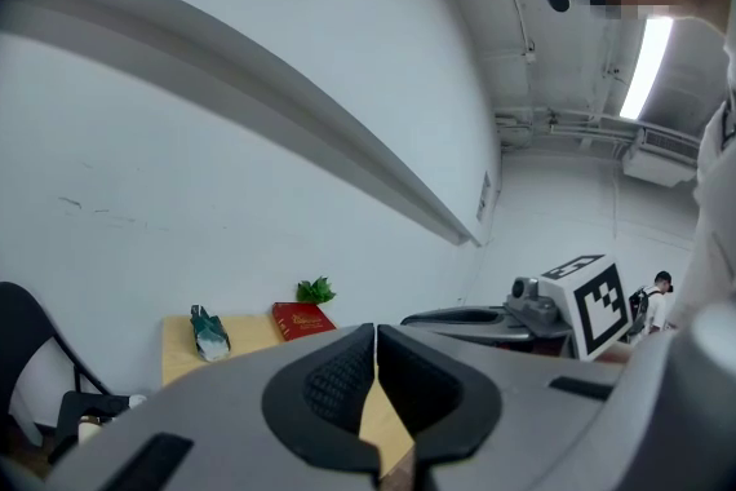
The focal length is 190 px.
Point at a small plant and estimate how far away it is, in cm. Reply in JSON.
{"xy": [316, 291], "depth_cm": 77.6}
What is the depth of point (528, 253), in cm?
223.2
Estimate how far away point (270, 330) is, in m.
0.569
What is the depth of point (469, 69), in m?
1.292
